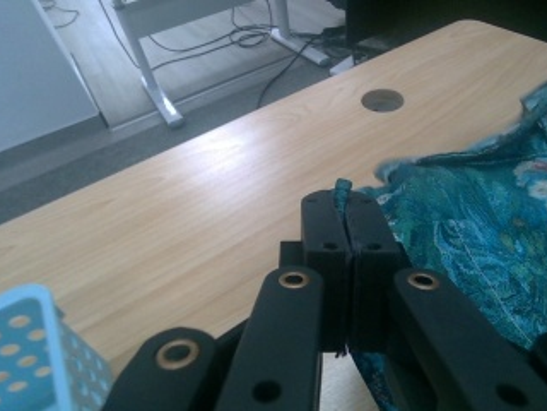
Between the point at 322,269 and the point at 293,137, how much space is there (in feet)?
1.088

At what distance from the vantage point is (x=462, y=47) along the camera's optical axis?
482 millimetres

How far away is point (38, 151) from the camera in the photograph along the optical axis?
1.594 meters

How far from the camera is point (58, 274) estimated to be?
32.2cm

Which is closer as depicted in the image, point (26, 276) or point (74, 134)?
point (26, 276)

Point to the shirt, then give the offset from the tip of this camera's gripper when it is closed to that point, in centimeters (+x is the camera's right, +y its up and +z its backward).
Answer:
(539, 223), offset (10.7, -0.1, -5.2)

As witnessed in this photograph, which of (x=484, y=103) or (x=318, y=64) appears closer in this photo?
(x=484, y=103)

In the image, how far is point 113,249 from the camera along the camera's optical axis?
1.088 feet

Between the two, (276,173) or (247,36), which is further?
(247,36)

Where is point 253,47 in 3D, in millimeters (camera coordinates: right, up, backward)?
(-103, 861, -2028)

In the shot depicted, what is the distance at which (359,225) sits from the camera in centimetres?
9.1

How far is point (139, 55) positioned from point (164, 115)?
30.9 centimetres

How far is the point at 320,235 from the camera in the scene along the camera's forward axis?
0.088 metres

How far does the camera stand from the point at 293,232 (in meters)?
0.312

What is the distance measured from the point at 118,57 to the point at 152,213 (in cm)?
212.1

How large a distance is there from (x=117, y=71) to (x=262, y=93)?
34.60 inches

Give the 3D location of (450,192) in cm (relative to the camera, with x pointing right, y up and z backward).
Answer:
(8.1, 0.6, -16.3)

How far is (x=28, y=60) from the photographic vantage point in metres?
1.394
